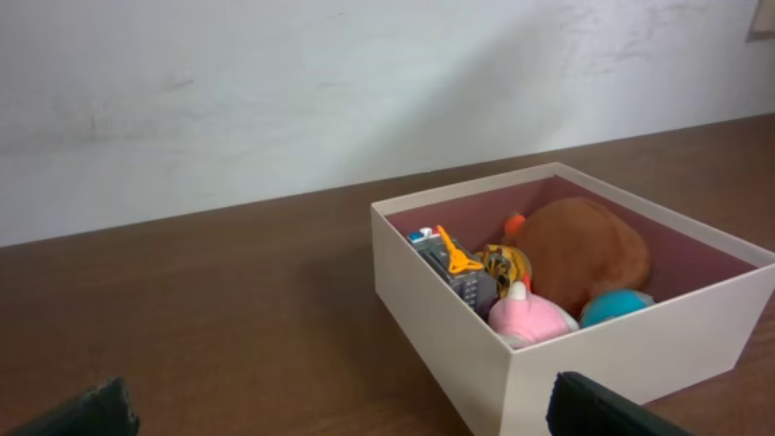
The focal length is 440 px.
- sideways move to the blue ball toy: 183 mm right
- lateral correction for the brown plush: 174 mm right
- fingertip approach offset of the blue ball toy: 172 mm
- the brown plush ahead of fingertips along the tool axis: 217 mm
